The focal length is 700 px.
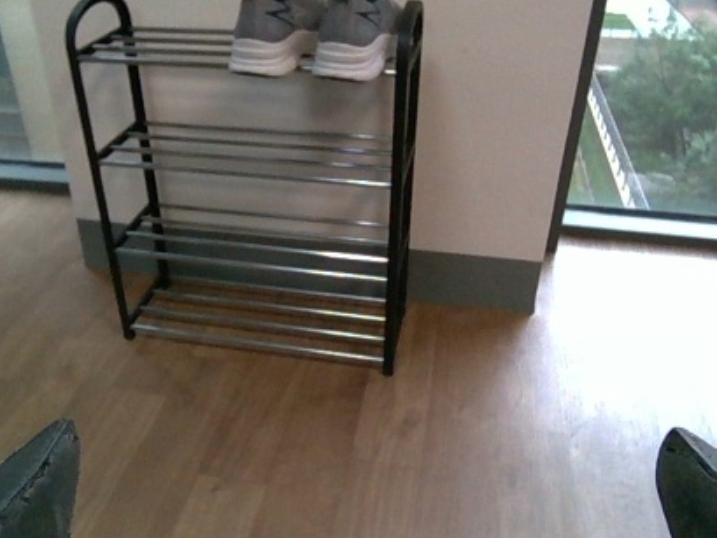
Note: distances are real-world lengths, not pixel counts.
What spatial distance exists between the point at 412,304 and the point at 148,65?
611 mm

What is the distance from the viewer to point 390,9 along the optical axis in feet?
2.850

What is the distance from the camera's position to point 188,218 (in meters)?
1.257

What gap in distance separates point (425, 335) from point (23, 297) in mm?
760

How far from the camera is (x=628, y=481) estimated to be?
0.944m

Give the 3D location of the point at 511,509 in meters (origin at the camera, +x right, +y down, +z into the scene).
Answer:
(0.194, 0.308, 0.898)

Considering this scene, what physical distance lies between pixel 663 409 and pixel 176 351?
770 millimetres

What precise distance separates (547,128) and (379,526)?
63.1cm

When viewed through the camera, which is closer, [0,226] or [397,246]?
[397,246]

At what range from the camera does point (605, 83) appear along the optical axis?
1371mm

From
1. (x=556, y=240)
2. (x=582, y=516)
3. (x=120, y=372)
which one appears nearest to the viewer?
(x=582, y=516)

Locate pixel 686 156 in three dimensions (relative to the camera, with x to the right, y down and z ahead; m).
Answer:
(0.643, -0.220, 1.419)

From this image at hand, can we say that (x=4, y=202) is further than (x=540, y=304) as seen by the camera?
Yes

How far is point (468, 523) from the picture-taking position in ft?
2.878

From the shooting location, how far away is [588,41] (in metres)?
1.103

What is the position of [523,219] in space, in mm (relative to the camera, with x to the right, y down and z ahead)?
(266, -79, 1156)

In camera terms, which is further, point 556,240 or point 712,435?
point 556,240

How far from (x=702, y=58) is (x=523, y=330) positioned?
24.07 inches

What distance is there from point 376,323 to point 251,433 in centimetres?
32.3

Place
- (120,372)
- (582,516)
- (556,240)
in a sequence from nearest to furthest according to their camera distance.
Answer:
(582,516)
(120,372)
(556,240)

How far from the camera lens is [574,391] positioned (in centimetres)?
108.7

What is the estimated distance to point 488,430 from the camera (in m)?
1.014

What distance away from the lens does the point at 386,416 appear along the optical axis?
103.4 cm
